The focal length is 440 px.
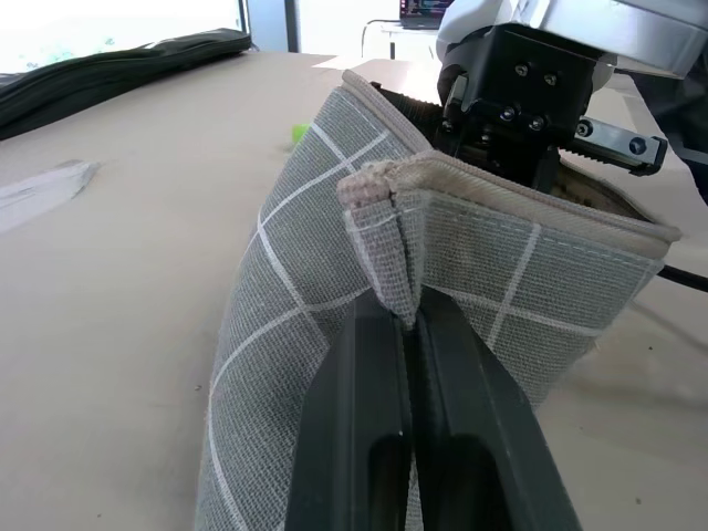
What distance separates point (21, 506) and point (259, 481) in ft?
0.230

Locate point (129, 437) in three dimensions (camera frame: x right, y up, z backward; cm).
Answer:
(-6.6, -5.0, -12.6)

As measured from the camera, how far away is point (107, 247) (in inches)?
8.59

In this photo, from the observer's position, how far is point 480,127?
16.2 cm

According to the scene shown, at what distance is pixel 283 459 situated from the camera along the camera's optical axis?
0.090m

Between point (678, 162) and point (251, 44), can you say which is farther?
point (251, 44)

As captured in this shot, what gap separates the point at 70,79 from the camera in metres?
0.421

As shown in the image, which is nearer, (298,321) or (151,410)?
(298,321)

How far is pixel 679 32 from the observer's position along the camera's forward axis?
120 millimetres

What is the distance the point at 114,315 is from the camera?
17.3 cm

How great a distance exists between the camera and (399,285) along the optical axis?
78mm

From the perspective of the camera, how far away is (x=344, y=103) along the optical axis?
0.469 ft

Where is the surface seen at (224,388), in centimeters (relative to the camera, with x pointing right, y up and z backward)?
(-3.3, -3.1, -10.9)

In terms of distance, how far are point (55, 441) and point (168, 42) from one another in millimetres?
570

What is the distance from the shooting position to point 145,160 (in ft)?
1.054

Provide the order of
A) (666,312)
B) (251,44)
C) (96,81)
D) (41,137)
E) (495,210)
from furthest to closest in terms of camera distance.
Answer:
(251,44) > (96,81) > (41,137) > (666,312) > (495,210)

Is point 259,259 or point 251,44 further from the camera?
point 251,44

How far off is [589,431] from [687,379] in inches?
1.89

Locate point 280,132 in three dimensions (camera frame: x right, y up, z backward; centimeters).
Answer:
(-6.3, 11.6, -36.9)

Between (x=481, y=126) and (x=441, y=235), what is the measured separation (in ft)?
0.278

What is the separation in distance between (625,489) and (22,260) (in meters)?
0.260

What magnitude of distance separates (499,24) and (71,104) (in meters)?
0.438

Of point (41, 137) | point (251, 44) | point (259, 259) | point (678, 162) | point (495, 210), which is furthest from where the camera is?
point (251, 44)
